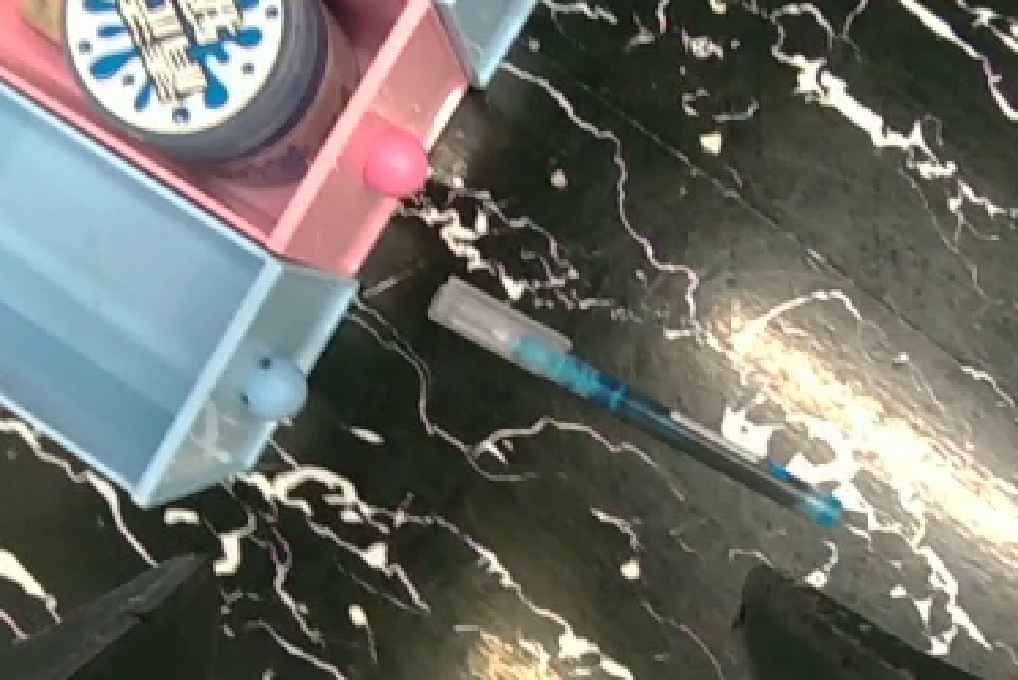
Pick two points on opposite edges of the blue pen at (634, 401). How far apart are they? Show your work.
True span ≈ 14.2 cm
Edges: (438, 295), (839, 512)
Span in the image = √((839 - 438)² + (512 - 295)²) = 456 px
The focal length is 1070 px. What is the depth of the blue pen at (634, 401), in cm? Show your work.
Depth = focal length × true span / span in the image = 1070 × 14.2 / 456 = 33.3 cm
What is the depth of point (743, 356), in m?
0.34
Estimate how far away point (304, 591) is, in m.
0.35
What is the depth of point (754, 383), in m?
0.34
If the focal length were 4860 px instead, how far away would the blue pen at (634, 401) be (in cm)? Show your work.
Depth = focal length × true span / span in the image = 4860 × 14.2 / 456 = 151.3 cm
